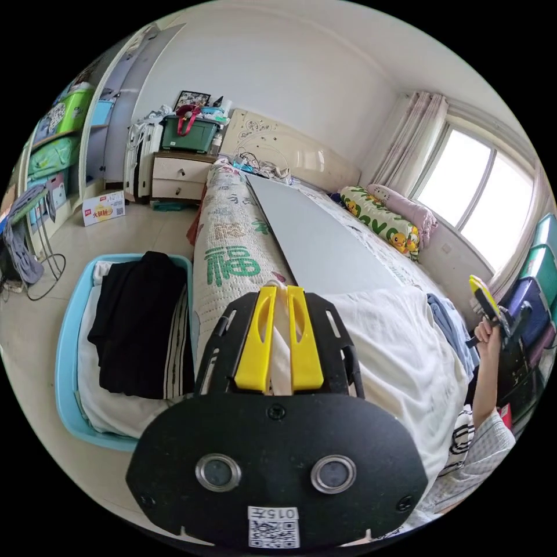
[request] which is nearer, the spot at 266,224 or the spot at 250,148
[reply] The spot at 266,224
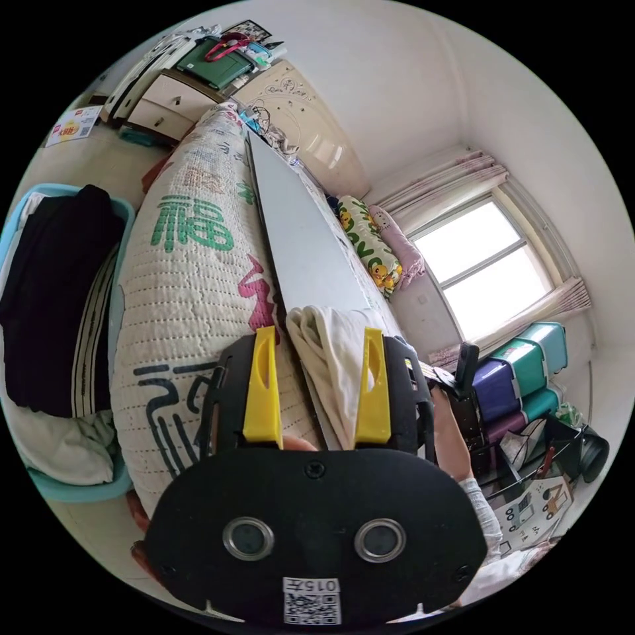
[request] which is nearer, the spot at 475,313 or the spot at 221,231
[reply] The spot at 221,231
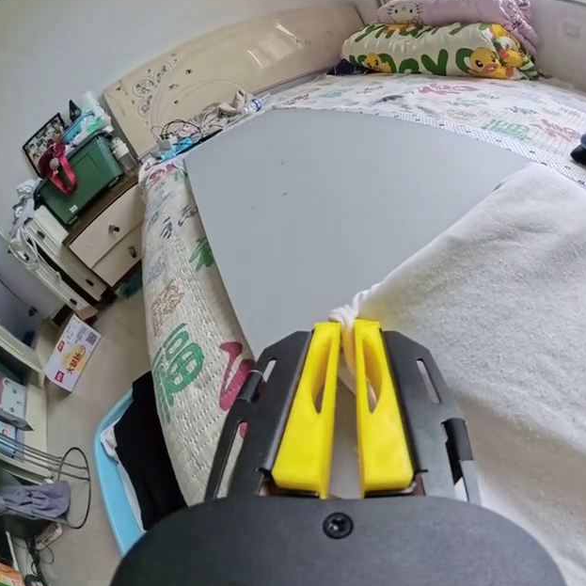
[request] which is nearer, the spot at 266,154 or the spot at 261,325
[reply] The spot at 261,325
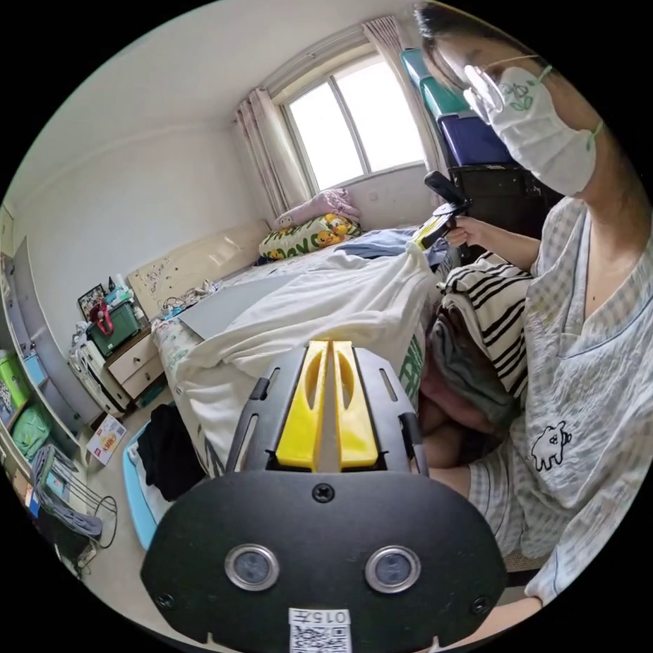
[request] which is nearer, the spot at 191,468 or the spot at 311,249
[reply] The spot at 191,468
